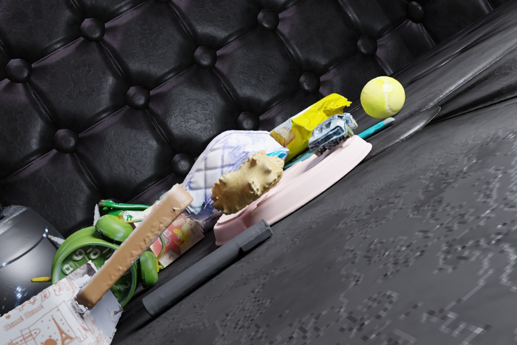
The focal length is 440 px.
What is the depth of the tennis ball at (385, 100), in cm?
68.7
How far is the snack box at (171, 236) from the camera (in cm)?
72.8
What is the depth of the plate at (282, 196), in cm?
55.8
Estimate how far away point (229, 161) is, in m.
0.643
